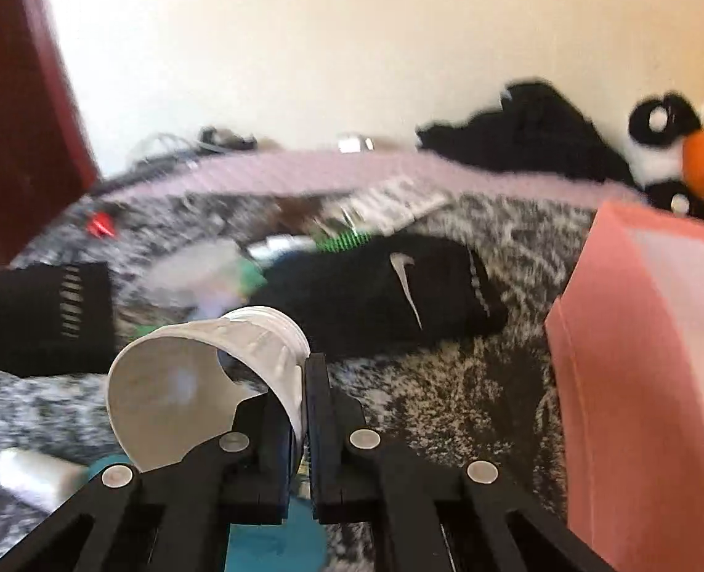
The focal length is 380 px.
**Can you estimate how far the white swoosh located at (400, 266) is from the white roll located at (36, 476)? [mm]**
318

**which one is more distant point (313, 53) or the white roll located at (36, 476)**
point (313, 53)

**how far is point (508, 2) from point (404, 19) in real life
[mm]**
184

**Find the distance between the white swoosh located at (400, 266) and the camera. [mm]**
296

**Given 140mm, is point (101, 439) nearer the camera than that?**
No.

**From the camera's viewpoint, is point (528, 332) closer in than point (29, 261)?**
Yes.

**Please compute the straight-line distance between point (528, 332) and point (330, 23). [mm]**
562

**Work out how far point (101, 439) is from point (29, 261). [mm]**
380

